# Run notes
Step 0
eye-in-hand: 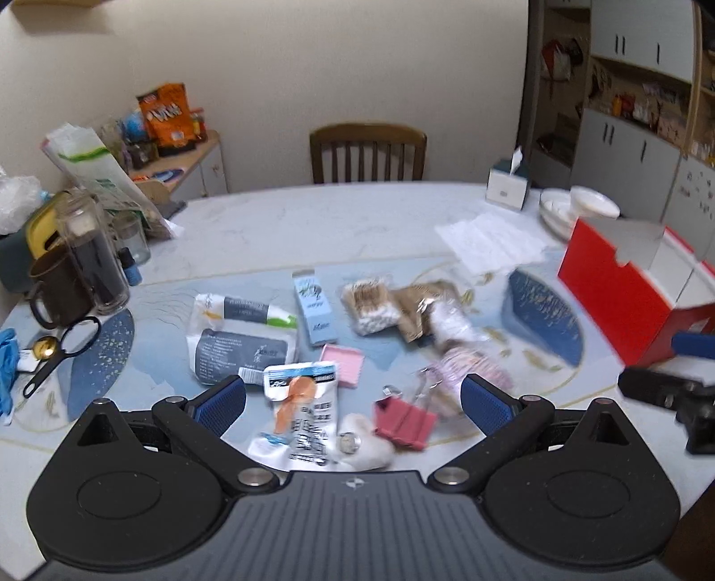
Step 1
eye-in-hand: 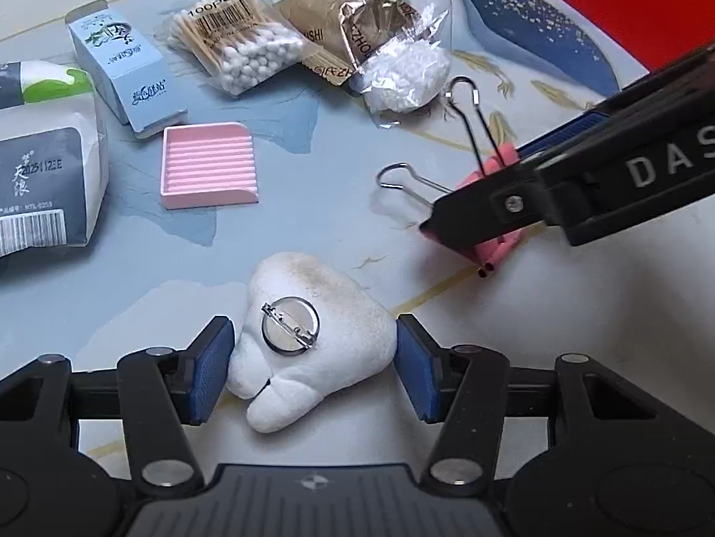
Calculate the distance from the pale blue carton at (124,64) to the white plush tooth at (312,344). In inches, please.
6.5
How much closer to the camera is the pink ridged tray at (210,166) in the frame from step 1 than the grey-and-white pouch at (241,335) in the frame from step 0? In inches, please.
3.8
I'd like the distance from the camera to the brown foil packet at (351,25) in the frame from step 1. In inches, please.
9.8
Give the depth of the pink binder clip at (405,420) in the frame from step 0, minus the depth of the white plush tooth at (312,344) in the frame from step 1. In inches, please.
4.8
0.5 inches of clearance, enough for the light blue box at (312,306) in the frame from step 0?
no
